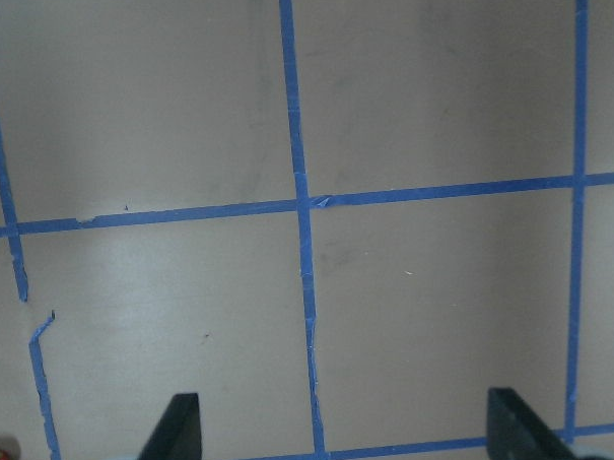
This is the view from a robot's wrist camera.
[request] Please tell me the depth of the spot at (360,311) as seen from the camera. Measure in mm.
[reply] Maybe 417 millimetres.
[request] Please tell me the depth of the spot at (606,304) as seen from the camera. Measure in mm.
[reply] Maybe 423 millimetres.
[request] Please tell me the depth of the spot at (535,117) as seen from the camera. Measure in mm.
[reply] Maybe 393 millimetres.
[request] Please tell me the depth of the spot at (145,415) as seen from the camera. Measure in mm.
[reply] Maybe 426 millimetres.
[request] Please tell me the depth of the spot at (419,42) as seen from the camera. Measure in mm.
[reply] Maybe 379 millimetres.
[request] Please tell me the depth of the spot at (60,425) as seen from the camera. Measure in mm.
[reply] Maybe 424 millimetres.
